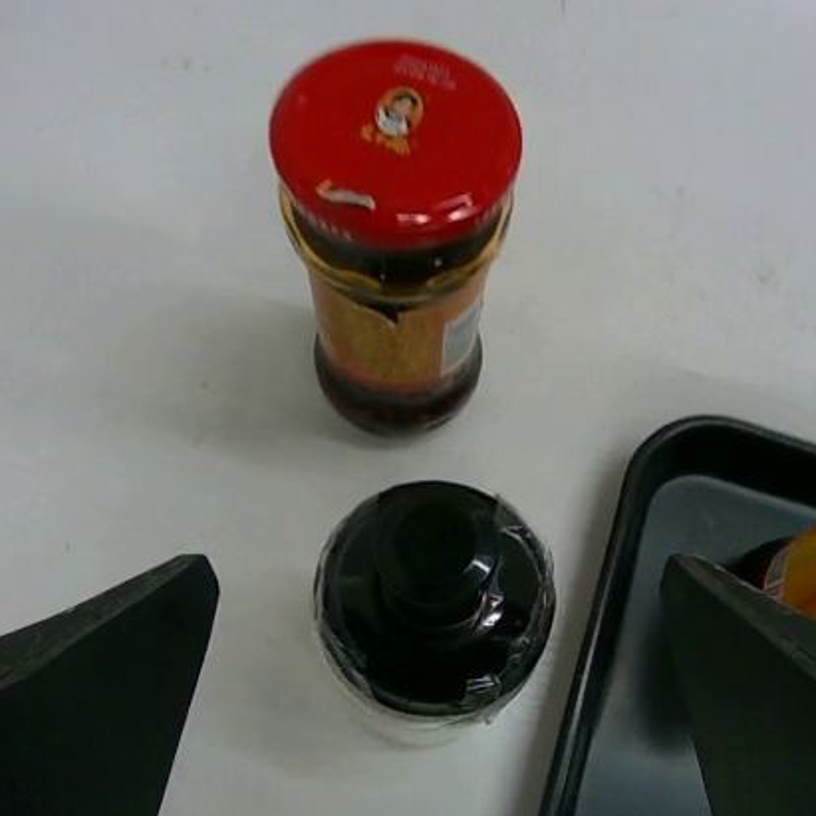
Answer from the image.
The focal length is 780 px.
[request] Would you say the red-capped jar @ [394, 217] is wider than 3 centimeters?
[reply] yep
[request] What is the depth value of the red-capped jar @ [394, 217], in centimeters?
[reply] approximately 19.0 centimeters
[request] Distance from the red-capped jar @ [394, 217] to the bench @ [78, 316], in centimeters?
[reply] approximately 19.7 centimeters
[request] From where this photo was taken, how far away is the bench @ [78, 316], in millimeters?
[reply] approximately 324 millimeters
